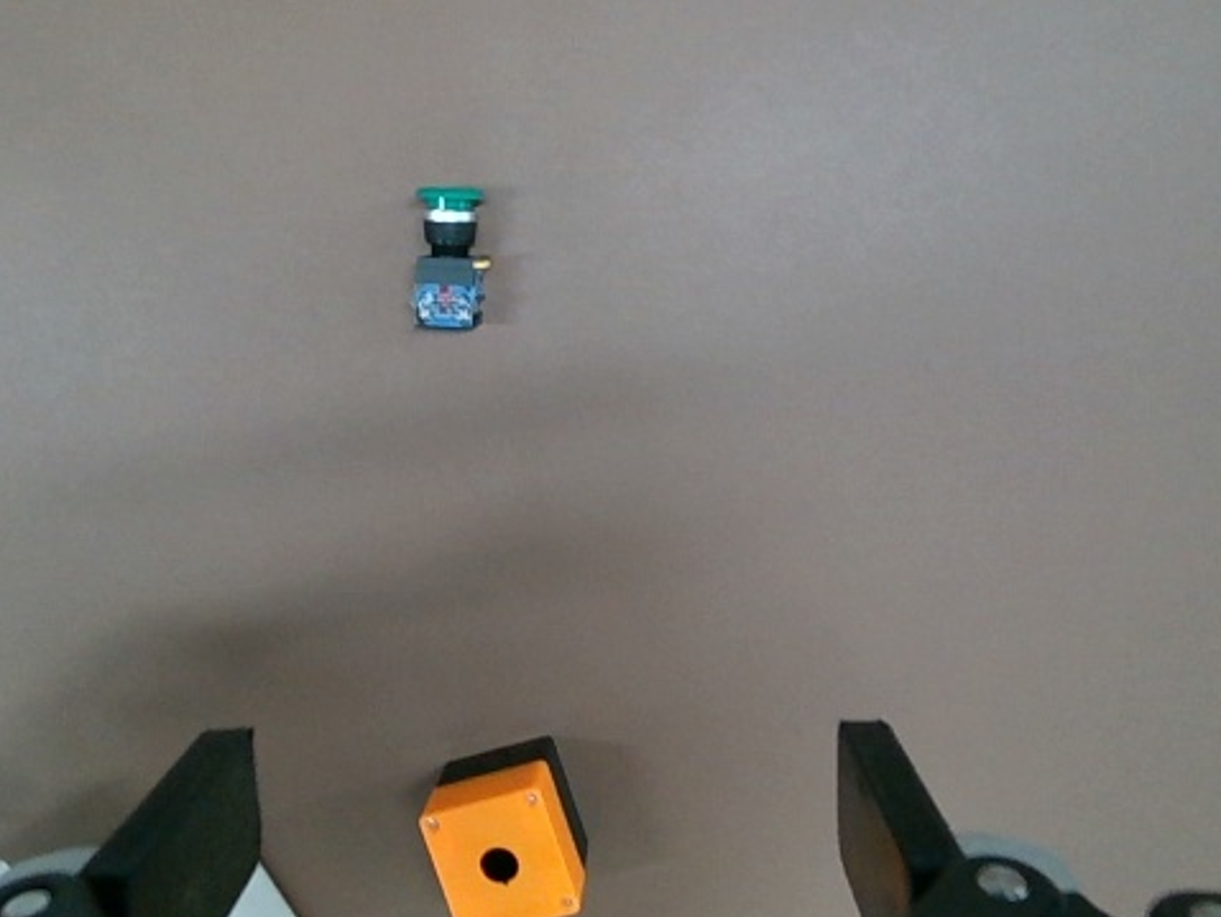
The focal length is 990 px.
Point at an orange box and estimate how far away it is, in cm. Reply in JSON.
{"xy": [501, 831], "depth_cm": 55.2}
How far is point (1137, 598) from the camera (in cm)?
57.7
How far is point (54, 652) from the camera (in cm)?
62.2
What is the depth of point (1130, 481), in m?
0.568
